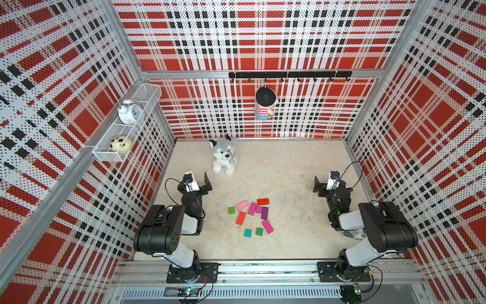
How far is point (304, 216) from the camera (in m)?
0.909
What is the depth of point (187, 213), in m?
0.699
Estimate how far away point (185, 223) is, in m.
0.599
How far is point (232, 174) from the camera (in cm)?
105.2
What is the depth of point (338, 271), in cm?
72.4
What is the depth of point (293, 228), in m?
0.868
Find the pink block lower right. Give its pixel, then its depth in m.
(266, 224), 0.877 m
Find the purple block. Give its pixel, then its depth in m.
(264, 214), 0.913 m
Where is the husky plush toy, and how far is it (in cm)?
(225, 158), 94.6 cm
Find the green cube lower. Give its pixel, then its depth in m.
(259, 231), 0.857 m
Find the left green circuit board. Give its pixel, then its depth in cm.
(190, 291), 70.1 cm
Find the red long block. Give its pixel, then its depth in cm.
(241, 215), 89.9 cm
